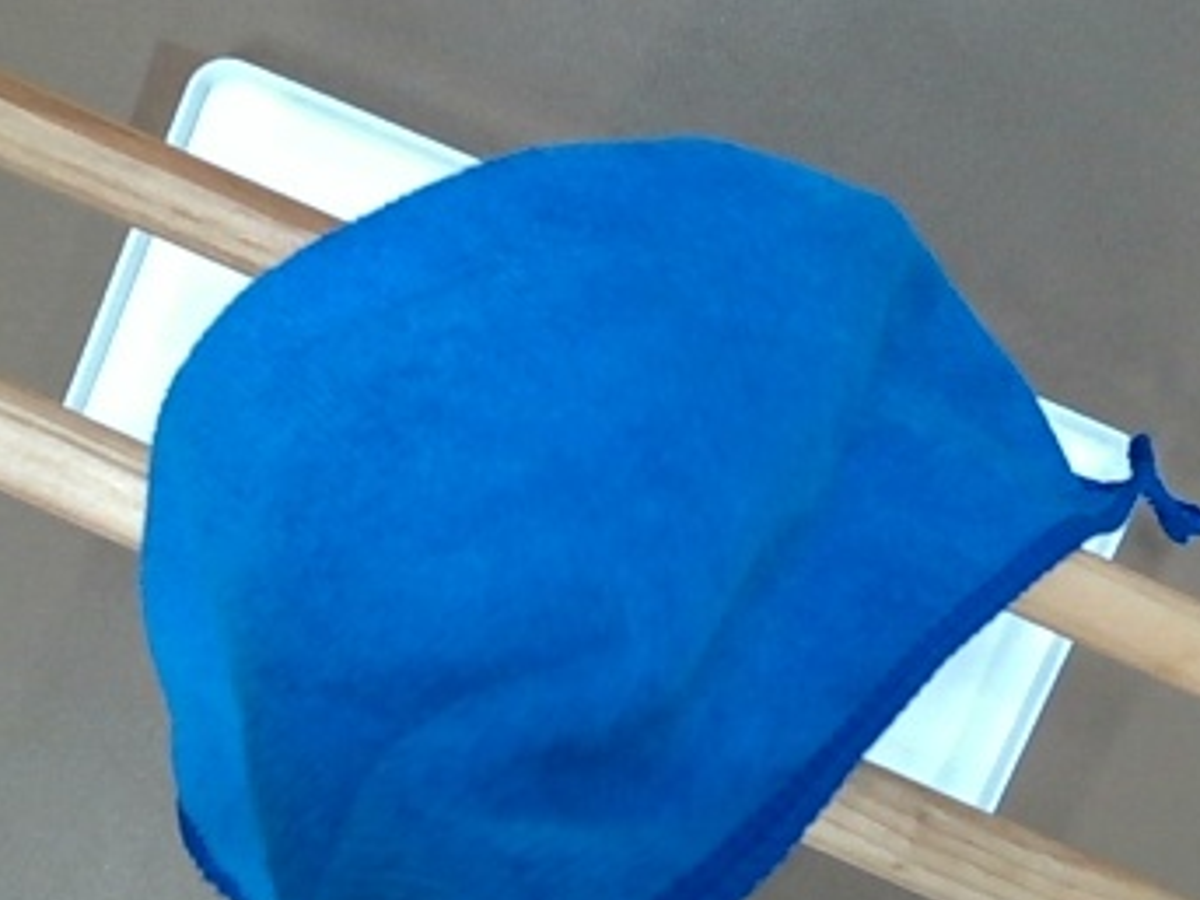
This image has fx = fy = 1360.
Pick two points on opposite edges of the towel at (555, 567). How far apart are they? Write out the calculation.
True span ≈ 11.3 cm
Opposite edges: (220, 887), (912, 228)
Span in the image = √((912 − 220)² + (887 − 228)²) = 956 px
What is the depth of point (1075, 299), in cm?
31.4
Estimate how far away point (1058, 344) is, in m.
0.314
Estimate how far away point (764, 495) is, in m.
0.139
